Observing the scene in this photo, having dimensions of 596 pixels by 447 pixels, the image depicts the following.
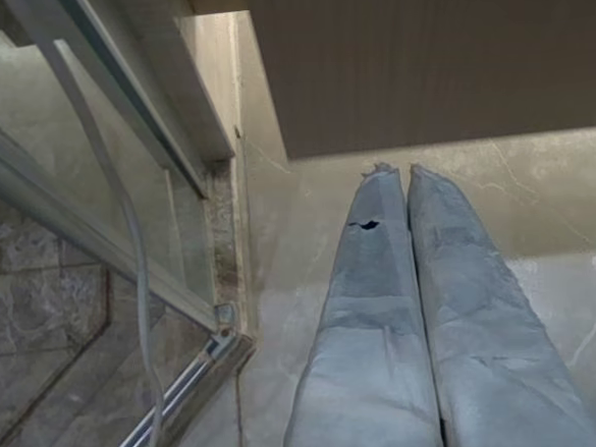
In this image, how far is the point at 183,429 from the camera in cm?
60.8

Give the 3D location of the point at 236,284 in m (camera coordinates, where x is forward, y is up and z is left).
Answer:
(0.615, -0.057, 0.056)

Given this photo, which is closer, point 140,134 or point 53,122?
point 53,122

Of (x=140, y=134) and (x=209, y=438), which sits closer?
(x=140, y=134)

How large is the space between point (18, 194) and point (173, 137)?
278 mm

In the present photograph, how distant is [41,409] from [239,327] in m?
0.19

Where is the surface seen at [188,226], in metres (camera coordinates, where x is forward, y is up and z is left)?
(0.571, -0.003, 0.093)

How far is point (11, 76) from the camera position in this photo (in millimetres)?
270

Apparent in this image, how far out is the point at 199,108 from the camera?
1.802ft

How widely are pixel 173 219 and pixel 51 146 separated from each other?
23.7 cm

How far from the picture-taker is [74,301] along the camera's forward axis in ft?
2.10

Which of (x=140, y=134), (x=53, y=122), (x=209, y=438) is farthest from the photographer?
(x=209, y=438)

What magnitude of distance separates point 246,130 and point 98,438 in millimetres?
336

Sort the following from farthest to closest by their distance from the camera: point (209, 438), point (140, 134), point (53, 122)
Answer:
point (209, 438) → point (140, 134) → point (53, 122)

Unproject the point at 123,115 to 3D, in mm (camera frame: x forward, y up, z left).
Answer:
(442, 71, 115)

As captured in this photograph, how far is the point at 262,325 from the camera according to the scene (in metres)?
0.64

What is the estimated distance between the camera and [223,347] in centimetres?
58.7

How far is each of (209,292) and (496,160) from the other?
326 mm

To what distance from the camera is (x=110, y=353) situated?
0.62 m

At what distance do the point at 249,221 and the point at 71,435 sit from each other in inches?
10.07

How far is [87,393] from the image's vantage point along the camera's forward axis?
608 millimetres

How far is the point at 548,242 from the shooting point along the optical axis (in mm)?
647
